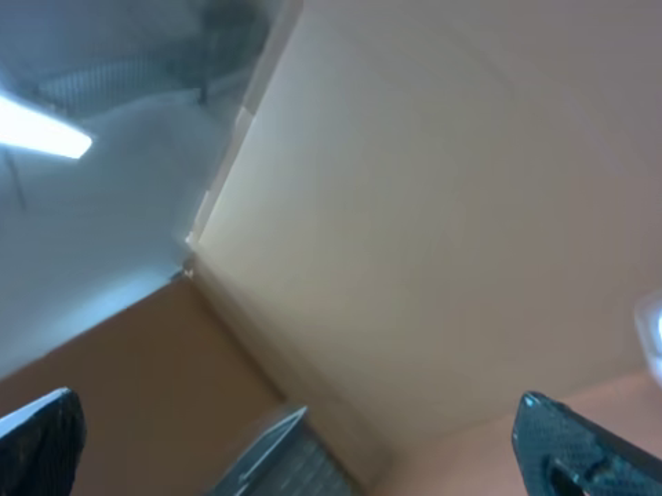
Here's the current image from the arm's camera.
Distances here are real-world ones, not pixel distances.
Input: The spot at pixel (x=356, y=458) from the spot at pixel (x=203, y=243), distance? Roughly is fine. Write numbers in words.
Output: Sixty-seven centimetres
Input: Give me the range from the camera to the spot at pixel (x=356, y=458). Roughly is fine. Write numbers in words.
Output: One hundred eleven centimetres
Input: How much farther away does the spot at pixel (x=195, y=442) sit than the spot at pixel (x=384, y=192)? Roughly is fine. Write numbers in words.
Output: Twenty centimetres
